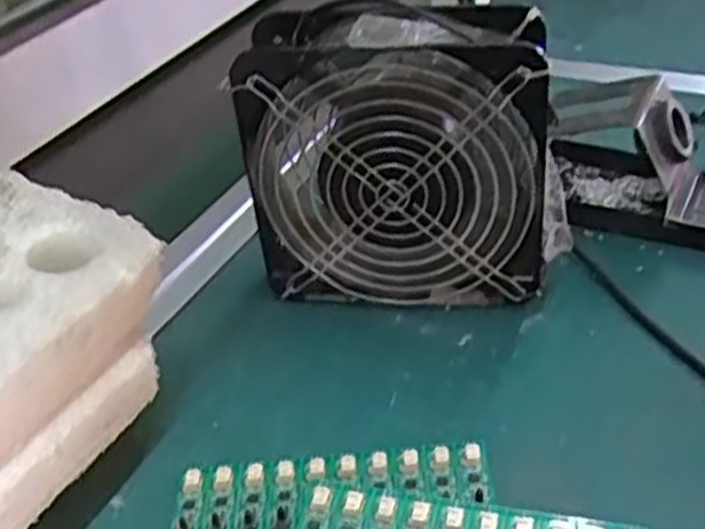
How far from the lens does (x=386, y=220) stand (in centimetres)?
43.8

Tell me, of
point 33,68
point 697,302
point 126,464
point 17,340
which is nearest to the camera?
point 17,340

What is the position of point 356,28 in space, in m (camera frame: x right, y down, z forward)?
(0.002, -0.109, 0.396)

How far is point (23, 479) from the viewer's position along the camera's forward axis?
326 mm

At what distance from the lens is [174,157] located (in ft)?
2.270

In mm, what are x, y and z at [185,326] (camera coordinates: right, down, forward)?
(-91, 34, 474)

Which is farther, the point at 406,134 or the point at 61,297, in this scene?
the point at 406,134

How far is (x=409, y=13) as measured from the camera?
0.390 metres

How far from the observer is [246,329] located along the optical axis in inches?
18.22

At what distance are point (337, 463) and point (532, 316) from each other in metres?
0.136

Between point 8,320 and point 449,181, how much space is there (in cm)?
20.8

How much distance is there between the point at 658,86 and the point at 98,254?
0.330 metres

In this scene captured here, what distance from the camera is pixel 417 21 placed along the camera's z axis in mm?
394

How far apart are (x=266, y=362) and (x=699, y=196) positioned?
0.936 ft

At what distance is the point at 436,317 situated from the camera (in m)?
0.462

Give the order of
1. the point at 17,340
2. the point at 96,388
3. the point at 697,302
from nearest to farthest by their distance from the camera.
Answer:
1. the point at 17,340
2. the point at 96,388
3. the point at 697,302

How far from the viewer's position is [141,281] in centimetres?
36.9

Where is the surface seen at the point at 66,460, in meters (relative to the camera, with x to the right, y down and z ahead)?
(-0.114, 0.078, 0.345)

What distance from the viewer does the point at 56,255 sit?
0.362 meters

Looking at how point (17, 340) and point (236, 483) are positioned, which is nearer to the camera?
point (17, 340)

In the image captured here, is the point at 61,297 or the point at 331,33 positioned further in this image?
the point at 331,33

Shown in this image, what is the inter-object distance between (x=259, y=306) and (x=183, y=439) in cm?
9.7

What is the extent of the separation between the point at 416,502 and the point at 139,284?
0.148 metres
